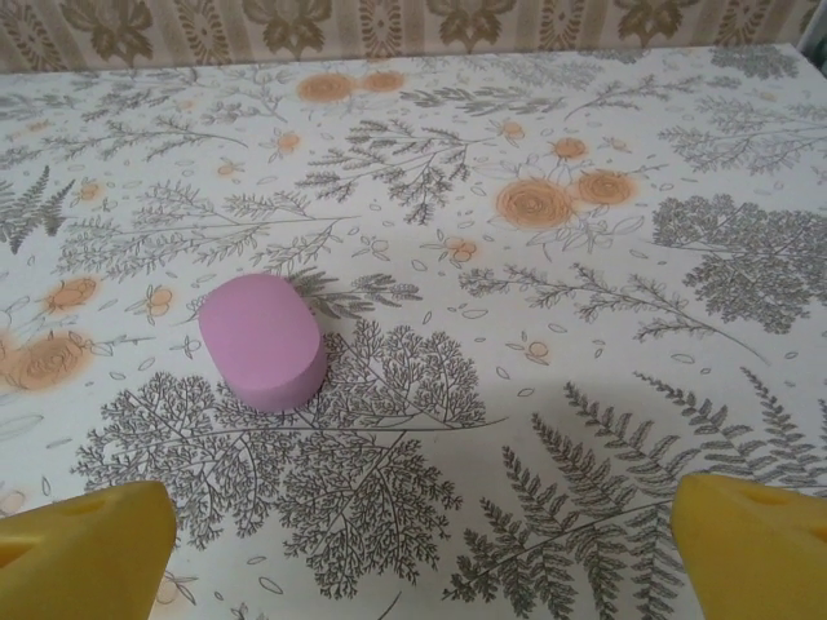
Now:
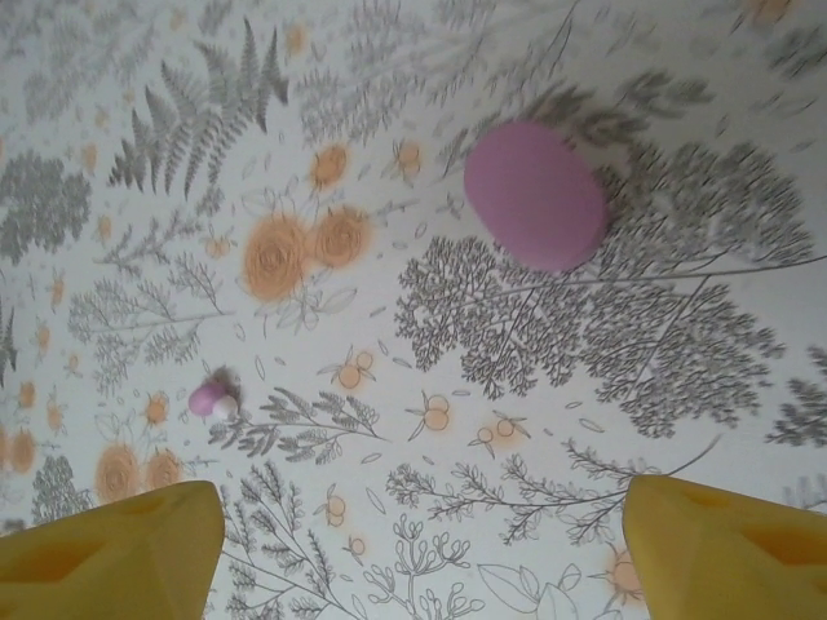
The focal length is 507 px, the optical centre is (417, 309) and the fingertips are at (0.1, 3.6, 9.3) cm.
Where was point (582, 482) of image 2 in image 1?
out of view
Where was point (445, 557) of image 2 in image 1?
out of view
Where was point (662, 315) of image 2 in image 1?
[362, 465]
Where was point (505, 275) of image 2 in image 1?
[221, 415]
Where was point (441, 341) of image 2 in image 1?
[124, 481]
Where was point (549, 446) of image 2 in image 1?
[215, 614]
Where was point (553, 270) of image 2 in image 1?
[269, 413]
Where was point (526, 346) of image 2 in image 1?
[221, 490]
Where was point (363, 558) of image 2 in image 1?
out of view
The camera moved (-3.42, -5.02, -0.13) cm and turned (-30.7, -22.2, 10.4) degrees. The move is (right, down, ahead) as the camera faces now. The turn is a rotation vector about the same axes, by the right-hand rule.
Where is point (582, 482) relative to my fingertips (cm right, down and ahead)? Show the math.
Match in image 1: out of view, so can't triangulate
Estimated depth ≈ 18.8 cm
Right of the camera = (x − centre x) × depth / focal length = (582 − 417) × 18.8 / 507 = 6.1 cm
Down from the camera = (y − centre y) × depth / focal length = (482 − 309) × 18.8 / 507 = 6.4 cm
From the fingertips = (right, down, depth) − fingertips = (6.1, 6.4, 18.8) − (0.1, 3.6, 9.3) = (6.0, 2.8, 9.5) cm
Is that point where the fingertips would close? no
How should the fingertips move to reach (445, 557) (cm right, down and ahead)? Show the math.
Match in image 1: out of view, so can't triangulate
Estimated depth ≈ 20.8 cm
Right of the camera = (x − centre x) × depth / focal length = (445 − 417) × 20.8 / 507 = 1.1 cm
Down from the camera = (y − centre y) × depth / focal length = (557 − 309) × 20.8 / 507 = 10.2 cm
From the fingertips = (right, down, depth) − fingertips = (1.1, 10.2, 20.8) − (0.1, 3.6, 9.3) = (1.0, 6.6, 11.5) cm
Is that point where the fingertips would close? no
